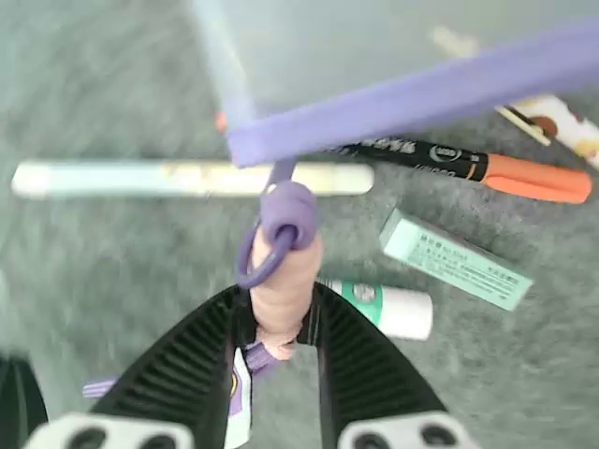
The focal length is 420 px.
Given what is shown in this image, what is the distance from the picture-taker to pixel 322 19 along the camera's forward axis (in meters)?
0.15

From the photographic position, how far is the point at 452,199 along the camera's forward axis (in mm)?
172

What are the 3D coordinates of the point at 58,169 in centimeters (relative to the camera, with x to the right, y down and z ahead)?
(-10.1, -2.2, 17.2)

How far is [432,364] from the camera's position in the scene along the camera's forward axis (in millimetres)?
198

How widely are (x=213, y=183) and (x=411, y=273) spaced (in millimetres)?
92

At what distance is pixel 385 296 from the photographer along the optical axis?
0.17 meters

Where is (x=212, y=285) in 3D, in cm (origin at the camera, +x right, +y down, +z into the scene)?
(-4.3, 2.8, 19.1)

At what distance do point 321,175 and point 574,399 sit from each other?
163 millimetres

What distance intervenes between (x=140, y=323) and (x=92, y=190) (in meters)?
0.07

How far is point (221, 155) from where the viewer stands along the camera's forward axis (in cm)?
17.2

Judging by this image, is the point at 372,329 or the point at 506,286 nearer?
the point at 372,329

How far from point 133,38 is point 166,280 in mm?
100

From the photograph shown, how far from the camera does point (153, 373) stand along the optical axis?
88 mm

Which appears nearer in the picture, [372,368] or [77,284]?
[372,368]

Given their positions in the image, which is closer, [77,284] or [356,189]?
[356,189]

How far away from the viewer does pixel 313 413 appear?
211 millimetres

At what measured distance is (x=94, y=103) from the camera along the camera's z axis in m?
0.17
